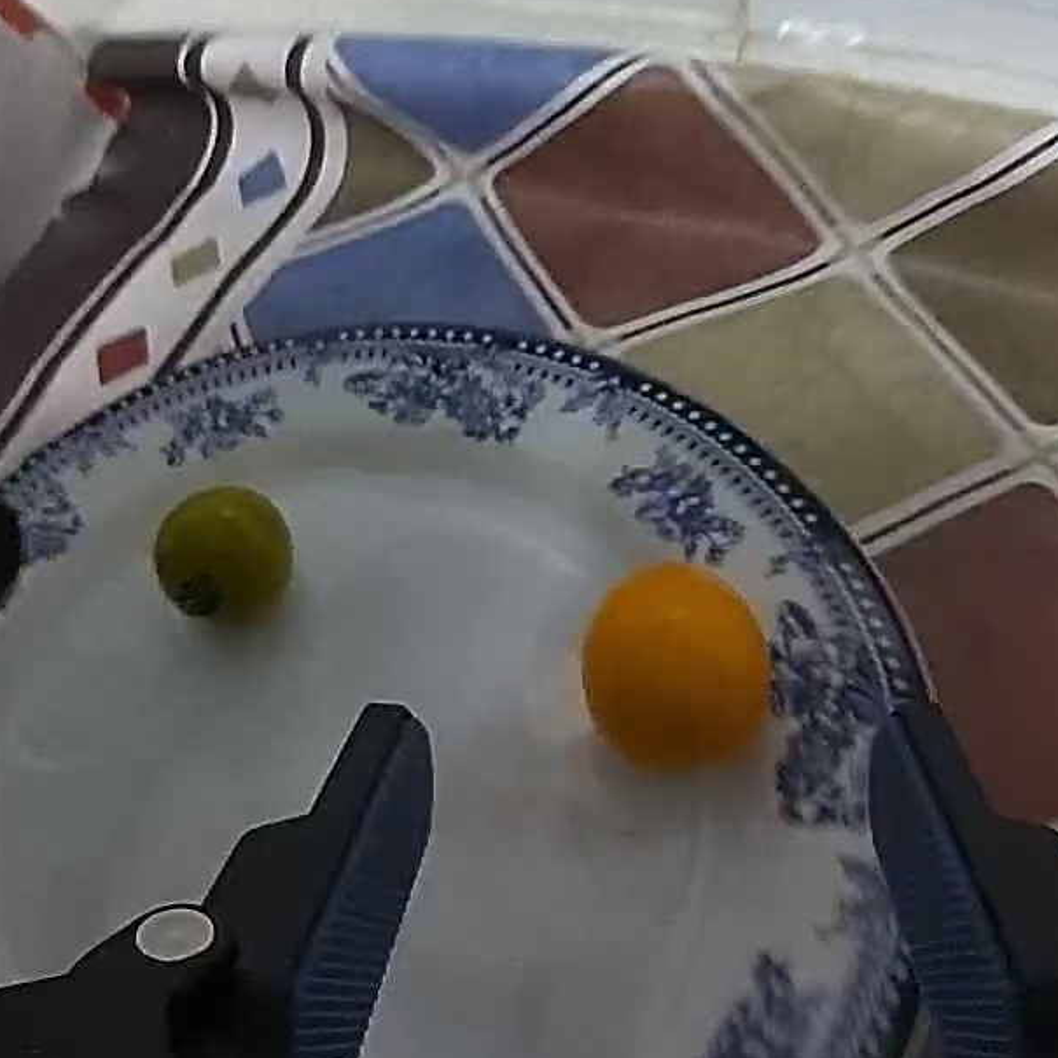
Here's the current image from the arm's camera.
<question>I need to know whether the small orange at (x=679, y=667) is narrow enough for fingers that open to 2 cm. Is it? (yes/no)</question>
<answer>No.</answer>
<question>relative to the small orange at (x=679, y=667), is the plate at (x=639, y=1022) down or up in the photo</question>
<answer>Down.</answer>
